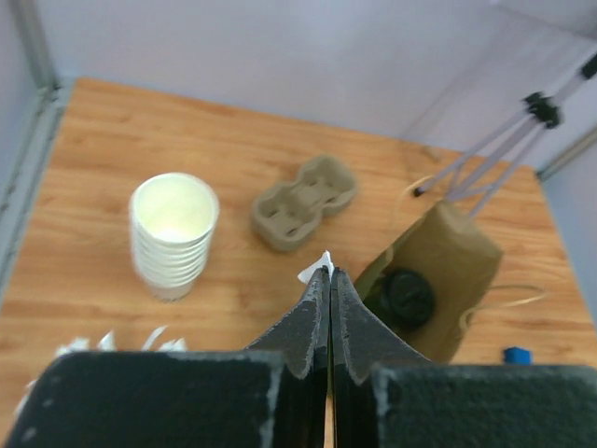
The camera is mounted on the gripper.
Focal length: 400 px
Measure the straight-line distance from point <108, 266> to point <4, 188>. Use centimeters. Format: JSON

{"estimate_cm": 22.4}

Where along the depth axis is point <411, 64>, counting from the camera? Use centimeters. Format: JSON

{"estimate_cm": 78.2}

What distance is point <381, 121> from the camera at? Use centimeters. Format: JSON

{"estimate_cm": 91.3}

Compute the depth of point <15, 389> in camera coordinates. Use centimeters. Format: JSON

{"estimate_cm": 52.8}

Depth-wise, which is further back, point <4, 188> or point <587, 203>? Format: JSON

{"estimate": "point <587, 203>"}

